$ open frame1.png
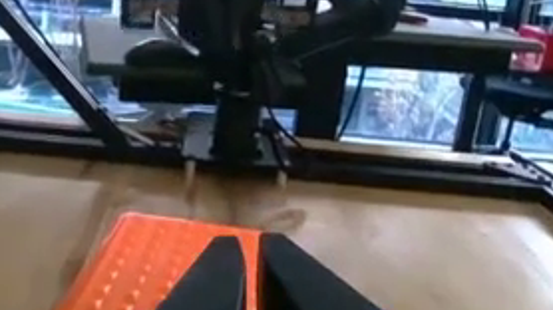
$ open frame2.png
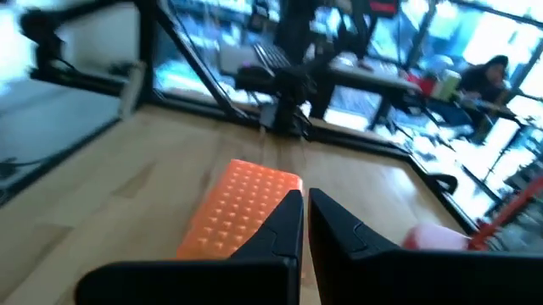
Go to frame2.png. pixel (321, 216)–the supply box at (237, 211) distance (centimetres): 27.1
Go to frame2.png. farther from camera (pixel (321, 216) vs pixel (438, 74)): pixel (438, 74)
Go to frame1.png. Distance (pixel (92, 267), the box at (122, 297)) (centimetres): 3.9
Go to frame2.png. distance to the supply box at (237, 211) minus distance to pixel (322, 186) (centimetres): -21.1
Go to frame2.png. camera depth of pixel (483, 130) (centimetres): 293.1
